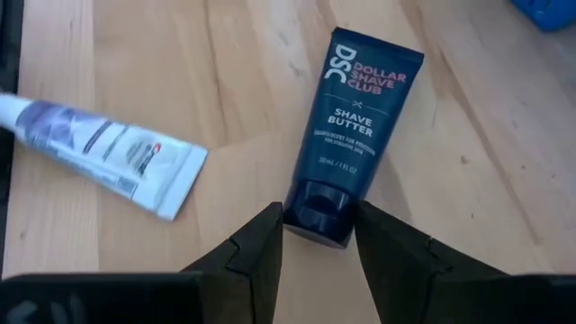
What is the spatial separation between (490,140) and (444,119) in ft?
0.07

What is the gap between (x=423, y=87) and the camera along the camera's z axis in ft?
0.48

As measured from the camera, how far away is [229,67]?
15.5 cm

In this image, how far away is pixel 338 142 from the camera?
113 millimetres

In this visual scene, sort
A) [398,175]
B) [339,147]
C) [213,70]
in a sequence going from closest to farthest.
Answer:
[339,147] < [398,175] < [213,70]

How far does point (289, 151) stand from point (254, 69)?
0.163 feet

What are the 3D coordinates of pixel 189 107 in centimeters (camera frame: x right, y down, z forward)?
(-5.1, -2.9, 15.0)

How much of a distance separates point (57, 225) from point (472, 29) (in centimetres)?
23.1

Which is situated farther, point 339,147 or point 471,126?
point 471,126

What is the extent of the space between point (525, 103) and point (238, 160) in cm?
14.1

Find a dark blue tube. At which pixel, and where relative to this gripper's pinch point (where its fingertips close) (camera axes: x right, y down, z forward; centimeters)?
(355,127), offset (1.6, -3.3, 0.6)

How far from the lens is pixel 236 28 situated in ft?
0.53

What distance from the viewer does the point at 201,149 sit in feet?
0.46

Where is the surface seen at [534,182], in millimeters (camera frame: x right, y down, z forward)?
(110, 8, 129)

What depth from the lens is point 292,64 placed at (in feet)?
0.50

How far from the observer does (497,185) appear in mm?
129

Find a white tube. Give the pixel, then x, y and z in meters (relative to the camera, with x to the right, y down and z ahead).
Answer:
(109, 153), at (-0.080, -0.005, 0.129)

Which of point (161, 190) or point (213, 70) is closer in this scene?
point (161, 190)

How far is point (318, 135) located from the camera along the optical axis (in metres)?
0.12
